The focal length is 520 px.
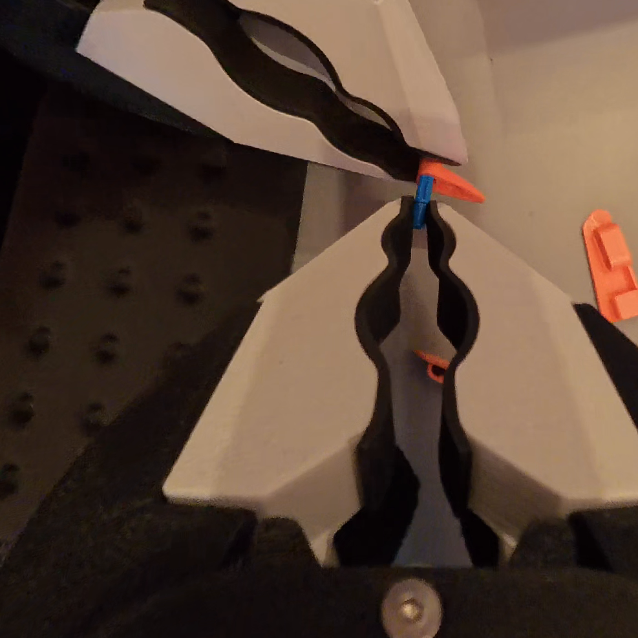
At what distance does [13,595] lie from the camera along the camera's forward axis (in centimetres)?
6.5

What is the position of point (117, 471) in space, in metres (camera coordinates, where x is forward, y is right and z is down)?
(0.075, -0.024, 0.018)

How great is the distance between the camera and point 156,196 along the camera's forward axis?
18.5 cm

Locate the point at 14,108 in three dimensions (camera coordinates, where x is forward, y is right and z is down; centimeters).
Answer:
(22.4, -11.6, -8.6)

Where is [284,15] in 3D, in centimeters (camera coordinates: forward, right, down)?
(11.0, -0.7, -6.7)

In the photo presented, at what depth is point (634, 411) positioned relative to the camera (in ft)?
0.226

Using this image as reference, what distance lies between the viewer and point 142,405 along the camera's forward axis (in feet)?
0.272

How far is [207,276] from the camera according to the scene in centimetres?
17.9

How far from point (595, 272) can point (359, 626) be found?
149mm

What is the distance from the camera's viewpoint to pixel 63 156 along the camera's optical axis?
194 millimetres

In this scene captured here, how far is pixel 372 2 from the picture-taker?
10.4cm

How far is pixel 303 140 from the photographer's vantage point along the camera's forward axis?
14.2cm

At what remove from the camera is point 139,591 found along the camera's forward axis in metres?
0.063
